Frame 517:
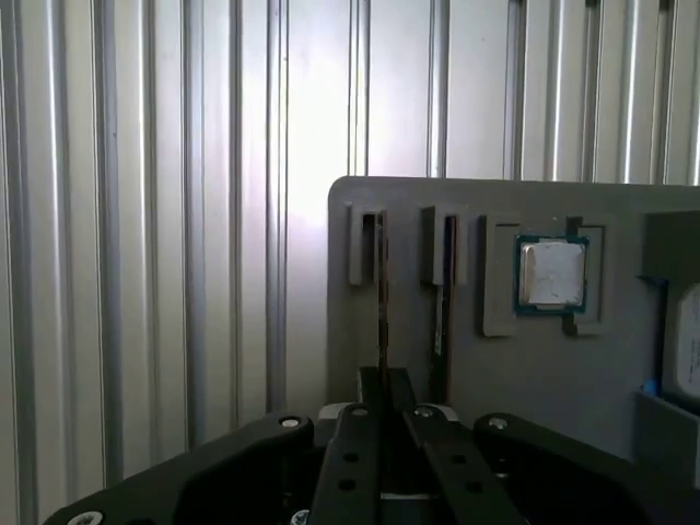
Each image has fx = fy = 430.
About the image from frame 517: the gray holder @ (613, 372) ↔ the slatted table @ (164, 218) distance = 23.5 cm.
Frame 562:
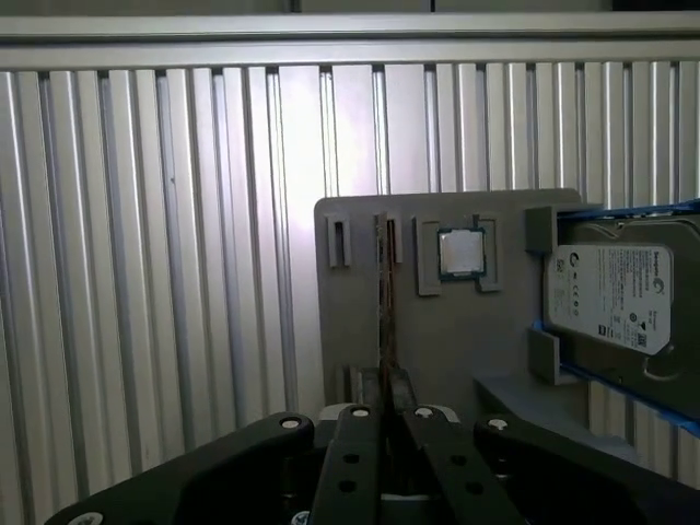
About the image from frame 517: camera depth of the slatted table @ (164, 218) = 20.5 cm.
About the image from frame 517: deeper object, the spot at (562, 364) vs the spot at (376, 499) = The spot at (562, 364).
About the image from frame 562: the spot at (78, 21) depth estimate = 29.5 cm.
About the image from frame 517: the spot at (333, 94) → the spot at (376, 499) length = 18.0 cm.
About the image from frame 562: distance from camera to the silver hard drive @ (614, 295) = 24.6 cm.
